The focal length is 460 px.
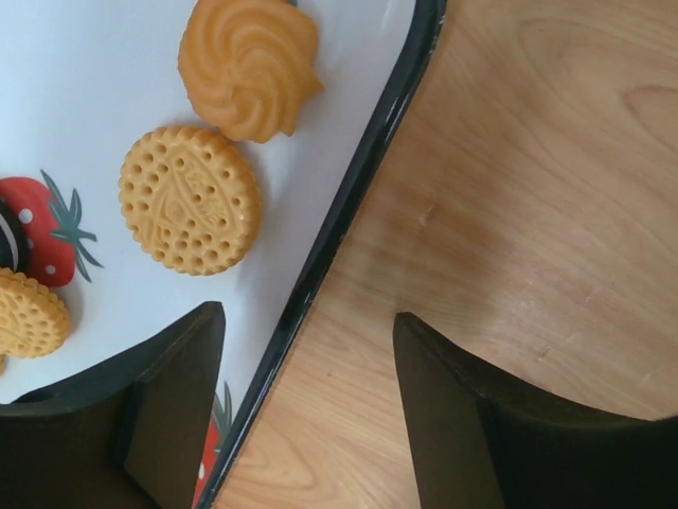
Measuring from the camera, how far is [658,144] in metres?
0.118

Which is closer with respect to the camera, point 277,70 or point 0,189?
point 277,70

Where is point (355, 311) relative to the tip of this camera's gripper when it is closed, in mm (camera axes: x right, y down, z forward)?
(16, -1, 6)

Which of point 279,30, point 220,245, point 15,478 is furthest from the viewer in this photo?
point 220,245

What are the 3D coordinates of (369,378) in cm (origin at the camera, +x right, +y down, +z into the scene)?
(1.0, 4.4, 16.4)

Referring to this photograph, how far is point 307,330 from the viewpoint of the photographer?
16.2 centimetres

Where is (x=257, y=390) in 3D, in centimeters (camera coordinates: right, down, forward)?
(-3.1, 5.2, 17.3)

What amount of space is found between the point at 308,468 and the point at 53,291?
0.128 m

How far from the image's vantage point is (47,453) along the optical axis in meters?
0.049

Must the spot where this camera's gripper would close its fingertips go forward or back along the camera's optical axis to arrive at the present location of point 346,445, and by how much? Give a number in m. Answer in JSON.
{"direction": "forward", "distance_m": 0.029}

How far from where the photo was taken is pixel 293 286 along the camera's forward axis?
153 mm

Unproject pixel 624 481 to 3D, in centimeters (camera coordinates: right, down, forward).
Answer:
(2.7, 2.2, 4.5)

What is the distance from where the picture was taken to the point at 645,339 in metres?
0.135

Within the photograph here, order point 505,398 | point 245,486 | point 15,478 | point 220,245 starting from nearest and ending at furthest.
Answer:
1. point 15,478
2. point 505,398
3. point 220,245
4. point 245,486

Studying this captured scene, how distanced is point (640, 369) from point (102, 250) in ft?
0.601

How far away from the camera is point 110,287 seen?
17.1cm

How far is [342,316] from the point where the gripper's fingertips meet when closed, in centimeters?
1.4

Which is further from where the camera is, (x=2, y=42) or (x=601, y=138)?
(x=2, y=42)

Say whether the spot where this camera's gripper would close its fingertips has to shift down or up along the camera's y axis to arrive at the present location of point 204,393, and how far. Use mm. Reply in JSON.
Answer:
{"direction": "down", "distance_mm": 18}

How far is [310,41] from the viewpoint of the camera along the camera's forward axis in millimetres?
120

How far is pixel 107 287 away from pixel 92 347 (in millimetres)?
33

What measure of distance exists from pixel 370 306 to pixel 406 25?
0.274ft

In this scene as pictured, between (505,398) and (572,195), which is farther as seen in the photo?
(572,195)

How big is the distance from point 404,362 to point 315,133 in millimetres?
70

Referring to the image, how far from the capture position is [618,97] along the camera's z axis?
4.56 inches

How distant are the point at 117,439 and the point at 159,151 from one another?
9.2 cm

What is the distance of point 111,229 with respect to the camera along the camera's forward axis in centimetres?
16.1
